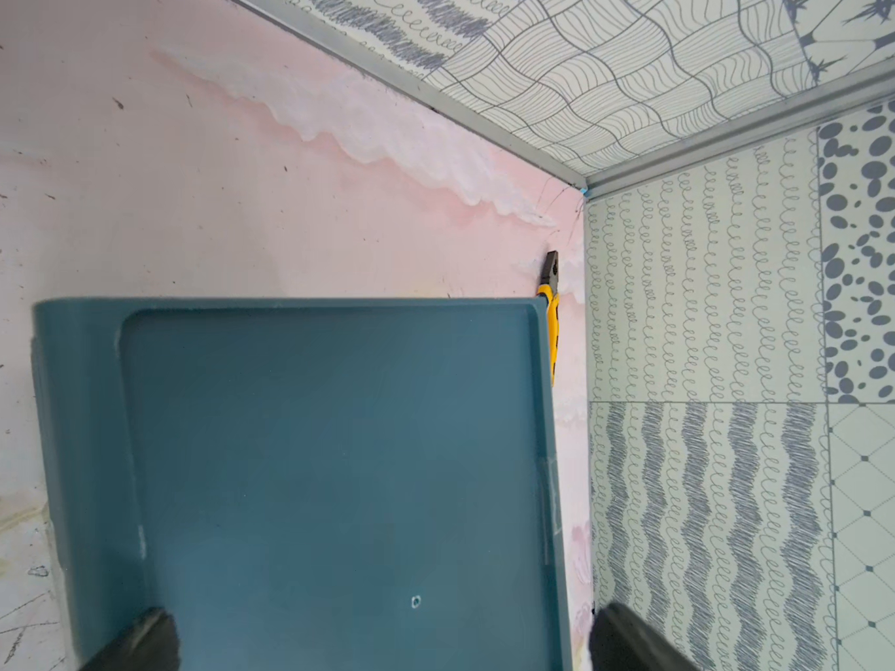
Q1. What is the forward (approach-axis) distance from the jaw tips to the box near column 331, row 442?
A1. roughly 47 mm

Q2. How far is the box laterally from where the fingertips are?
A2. 16 mm to the left

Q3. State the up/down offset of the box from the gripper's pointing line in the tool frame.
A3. 14 mm up

